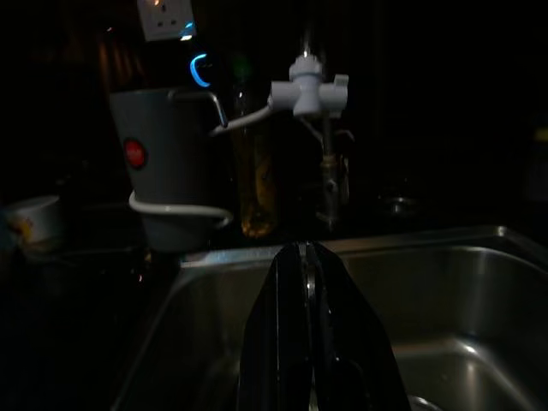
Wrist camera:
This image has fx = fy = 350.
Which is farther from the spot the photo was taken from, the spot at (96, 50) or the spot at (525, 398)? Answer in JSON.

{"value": "spot at (96, 50)"}

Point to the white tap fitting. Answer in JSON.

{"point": [308, 93]}

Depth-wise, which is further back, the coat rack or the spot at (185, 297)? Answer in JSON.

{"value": null}

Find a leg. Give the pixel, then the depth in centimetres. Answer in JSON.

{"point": null, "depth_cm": null}

